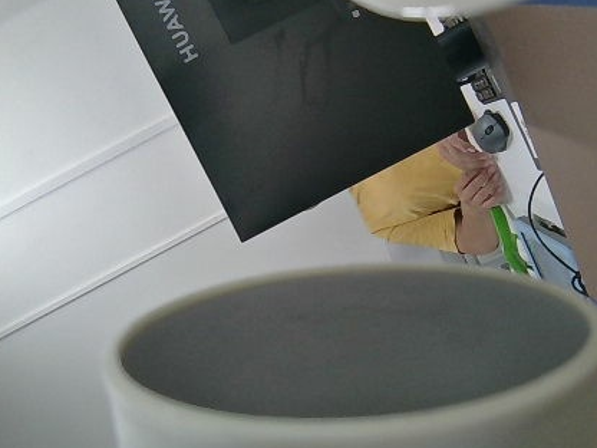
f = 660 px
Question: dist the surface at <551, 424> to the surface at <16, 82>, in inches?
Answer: 104.9 inches.

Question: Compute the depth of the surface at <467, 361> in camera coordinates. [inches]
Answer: 5.6 inches.

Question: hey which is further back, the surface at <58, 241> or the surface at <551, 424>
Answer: The surface at <58, 241>.

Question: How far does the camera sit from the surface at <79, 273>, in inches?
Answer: 107.0 inches.

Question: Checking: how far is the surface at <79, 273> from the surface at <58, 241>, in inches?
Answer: 6.1 inches.

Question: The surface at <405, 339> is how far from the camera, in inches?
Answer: 5.9 inches.

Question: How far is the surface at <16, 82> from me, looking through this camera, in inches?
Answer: 97.1 inches.

